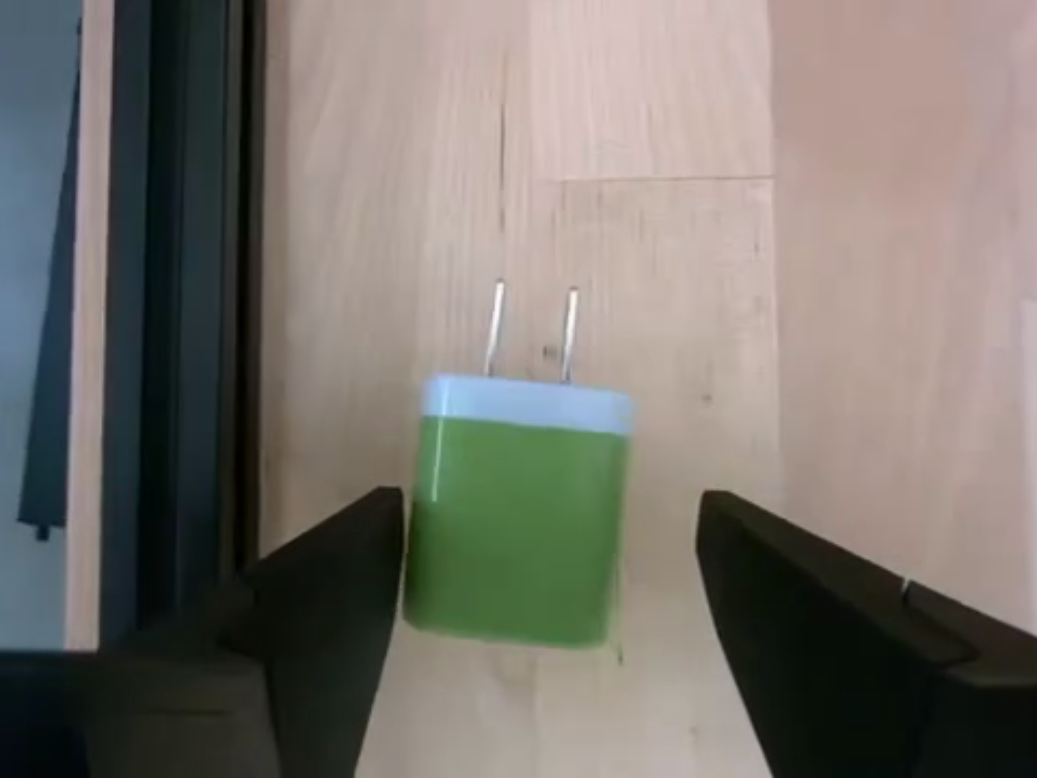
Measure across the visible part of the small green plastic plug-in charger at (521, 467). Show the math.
True size ≈ 3.1 cm
Edges: (418, 460), (624, 475)
Size in the image = √((624 - 418)² + (475 - 460)²) = 207 px
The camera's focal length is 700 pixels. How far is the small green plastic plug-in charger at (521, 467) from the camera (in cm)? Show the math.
Distance = focal length × true size / size in the image = 700 × 3.1 / 207 = 10.5 cm
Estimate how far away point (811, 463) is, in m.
0.131
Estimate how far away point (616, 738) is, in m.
0.128
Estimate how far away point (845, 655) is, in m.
0.068
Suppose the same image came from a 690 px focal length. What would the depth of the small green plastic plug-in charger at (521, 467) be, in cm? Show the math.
Distance = focal length × true size / size in the image = 690 × 3.1 / 207 = 10.3 cm
